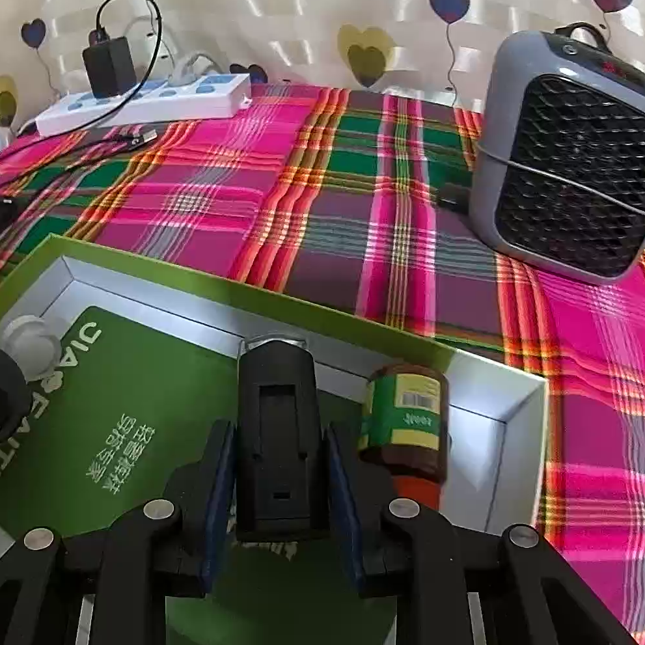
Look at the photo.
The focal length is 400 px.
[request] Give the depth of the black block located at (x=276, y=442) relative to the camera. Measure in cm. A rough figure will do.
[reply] Close to 11 cm.
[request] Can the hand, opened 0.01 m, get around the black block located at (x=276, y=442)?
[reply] no
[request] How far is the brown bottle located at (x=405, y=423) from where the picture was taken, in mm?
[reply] I'd say 117 mm.
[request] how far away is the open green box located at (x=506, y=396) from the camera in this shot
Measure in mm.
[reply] Roughly 132 mm.
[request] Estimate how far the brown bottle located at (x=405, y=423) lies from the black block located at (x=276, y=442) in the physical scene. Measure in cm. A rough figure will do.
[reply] ~4 cm
